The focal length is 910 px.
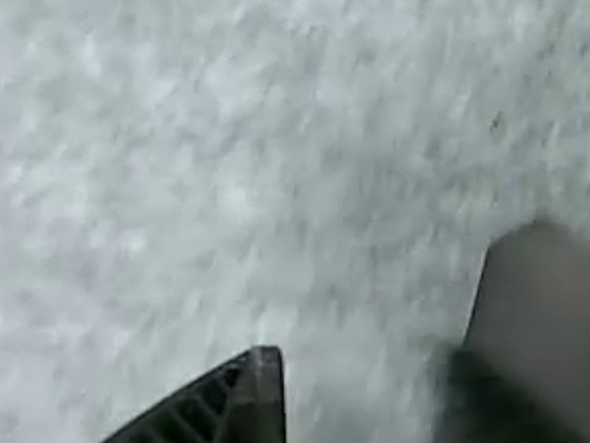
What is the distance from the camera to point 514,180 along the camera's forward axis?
0.16 meters

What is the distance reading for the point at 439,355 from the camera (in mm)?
161

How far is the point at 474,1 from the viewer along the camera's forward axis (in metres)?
0.15

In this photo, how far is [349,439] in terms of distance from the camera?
16.2cm

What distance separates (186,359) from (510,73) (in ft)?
0.24

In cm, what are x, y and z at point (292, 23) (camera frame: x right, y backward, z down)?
(0.0, -14.9, -3.2)

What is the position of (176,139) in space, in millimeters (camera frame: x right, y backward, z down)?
(-19, -150, -13)

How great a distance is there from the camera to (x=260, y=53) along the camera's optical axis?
150 millimetres

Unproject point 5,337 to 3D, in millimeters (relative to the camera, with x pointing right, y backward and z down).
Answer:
(-48, -153, 19)

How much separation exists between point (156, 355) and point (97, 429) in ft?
0.05

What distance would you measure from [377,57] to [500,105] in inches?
0.89

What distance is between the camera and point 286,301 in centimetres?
15.7

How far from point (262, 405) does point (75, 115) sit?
0.06 m

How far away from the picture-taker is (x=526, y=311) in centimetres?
15.5

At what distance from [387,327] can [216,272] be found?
0.03m

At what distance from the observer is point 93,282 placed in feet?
0.50

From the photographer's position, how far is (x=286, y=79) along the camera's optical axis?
0.15 m

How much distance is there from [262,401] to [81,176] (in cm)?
5.2
